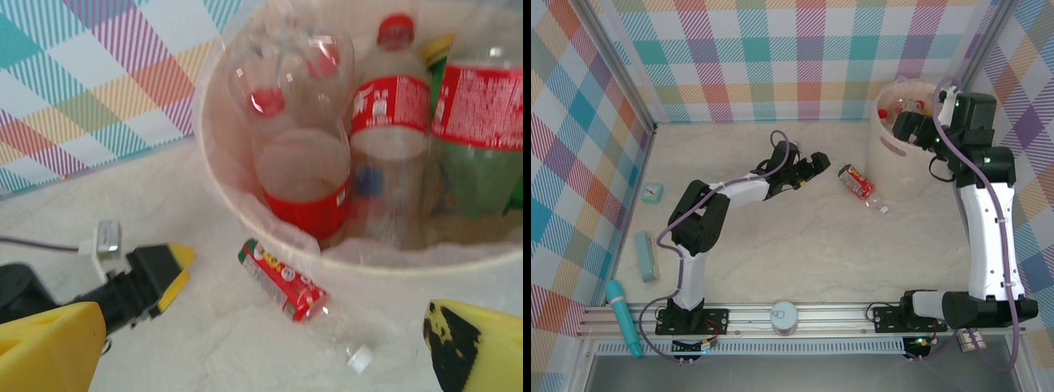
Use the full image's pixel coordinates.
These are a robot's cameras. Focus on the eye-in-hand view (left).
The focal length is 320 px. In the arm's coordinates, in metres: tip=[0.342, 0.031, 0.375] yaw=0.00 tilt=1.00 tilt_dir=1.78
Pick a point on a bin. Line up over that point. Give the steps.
Bin: at (214, 156)
Going straight down, the gripper lands at: (355, 361)
Gap right in the picture ~ -0.052 m
Gap up in the picture ~ 0.114 m
Picture right, in the arm's axes = (cos(yaw), sin(yaw)) = (cos(0.00), sin(0.00)) = (1.000, 0.000)
Picture up, in the arm's axes = (-sin(yaw), cos(yaw)) = (0.000, 1.000)
Move = gap right * picture right + gap up * picture up = -0.052 * (1.000, 0.000) + 0.114 * (0.000, 1.000) = (-0.052, 0.114) m
New position = tip + move = (0.342, 0.031) + (-0.052, 0.114) = (0.290, 0.145) m
Length of the move = sqrt((-0.052)**2 + 0.114**2) = 0.125 m
Already lined up (within 0.02 m)? 0.125 >= 0.02, so no
